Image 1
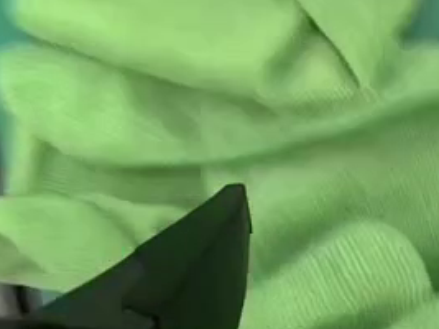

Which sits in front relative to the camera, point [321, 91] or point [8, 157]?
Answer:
Point [321, 91].
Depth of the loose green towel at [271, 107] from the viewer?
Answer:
18.6 cm.
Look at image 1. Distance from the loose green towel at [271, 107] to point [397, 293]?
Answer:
7.5 cm.
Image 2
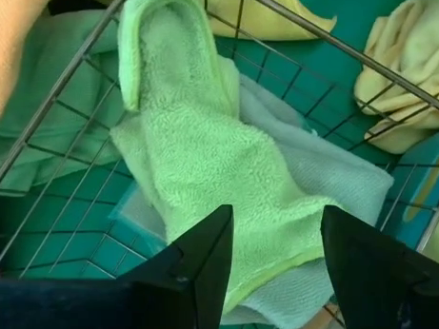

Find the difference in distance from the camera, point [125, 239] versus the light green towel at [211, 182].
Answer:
11.3 cm.
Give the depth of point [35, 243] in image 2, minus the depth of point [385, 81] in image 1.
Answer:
11.4 cm.
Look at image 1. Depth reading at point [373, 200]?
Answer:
18.8 cm.
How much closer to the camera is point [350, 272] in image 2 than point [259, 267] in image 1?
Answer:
11.6 cm.
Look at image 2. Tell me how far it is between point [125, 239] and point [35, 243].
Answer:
7.9 cm.
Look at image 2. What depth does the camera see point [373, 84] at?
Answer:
27.8 cm.
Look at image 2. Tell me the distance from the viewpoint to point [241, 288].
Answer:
17.6 cm.
